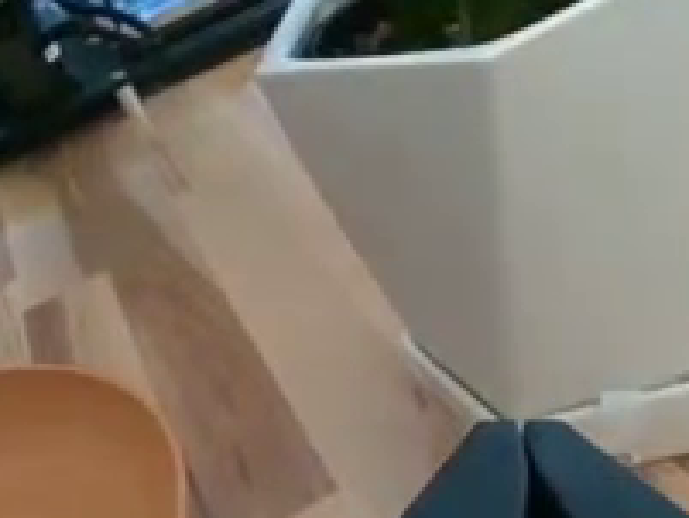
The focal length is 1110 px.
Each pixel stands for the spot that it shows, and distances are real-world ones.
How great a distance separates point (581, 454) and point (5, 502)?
34.9 cm

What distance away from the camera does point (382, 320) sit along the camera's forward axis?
0.44 meters

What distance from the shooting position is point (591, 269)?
28.5 cm

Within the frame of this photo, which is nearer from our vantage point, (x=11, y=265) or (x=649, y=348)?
(x=649, y=348)

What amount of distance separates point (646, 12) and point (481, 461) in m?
0.19

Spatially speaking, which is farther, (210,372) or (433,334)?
(210,372)

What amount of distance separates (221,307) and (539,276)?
231 millimetres

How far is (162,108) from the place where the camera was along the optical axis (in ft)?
2.43

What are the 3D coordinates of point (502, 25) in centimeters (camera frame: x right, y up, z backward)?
(4.2, 6.2, -29.5)

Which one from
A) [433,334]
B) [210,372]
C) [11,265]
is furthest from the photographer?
[11,265]

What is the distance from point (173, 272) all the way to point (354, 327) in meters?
0.13

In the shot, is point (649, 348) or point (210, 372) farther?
point (210, 372)

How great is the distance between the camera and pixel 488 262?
286 millimetres

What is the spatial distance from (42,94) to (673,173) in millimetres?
553

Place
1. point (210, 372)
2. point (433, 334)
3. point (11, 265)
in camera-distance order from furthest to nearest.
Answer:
point (11, 265)
point (210, 372)
point (433, 334)

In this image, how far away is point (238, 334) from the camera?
46.7 cm

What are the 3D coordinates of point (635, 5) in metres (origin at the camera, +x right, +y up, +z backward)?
(0.067, 0.058, -0.253)

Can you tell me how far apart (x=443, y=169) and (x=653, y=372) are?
3.51 inches

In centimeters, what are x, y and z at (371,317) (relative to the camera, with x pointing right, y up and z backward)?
(1.2, -2.3, -44.2)

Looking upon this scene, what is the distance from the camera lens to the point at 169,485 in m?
0.34

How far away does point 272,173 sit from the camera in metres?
0.59

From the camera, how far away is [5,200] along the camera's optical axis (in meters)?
0.69

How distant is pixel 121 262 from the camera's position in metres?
0.56
